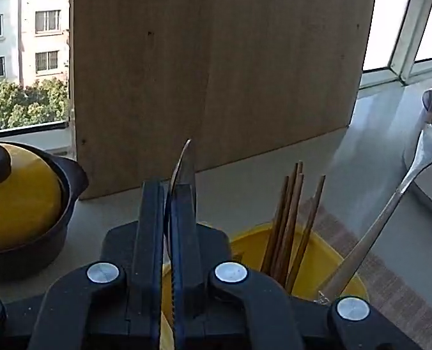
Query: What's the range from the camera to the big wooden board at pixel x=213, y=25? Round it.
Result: 46 centimeters or so.
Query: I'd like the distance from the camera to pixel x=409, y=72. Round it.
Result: Maybe 104 centimeters.
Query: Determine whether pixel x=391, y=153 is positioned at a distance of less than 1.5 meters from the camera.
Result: yes
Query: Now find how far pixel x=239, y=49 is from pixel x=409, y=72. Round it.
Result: Approximately 77 centimeters.
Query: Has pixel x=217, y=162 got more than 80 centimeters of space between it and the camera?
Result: no
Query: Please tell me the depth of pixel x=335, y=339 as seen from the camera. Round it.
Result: 7 centimeters.
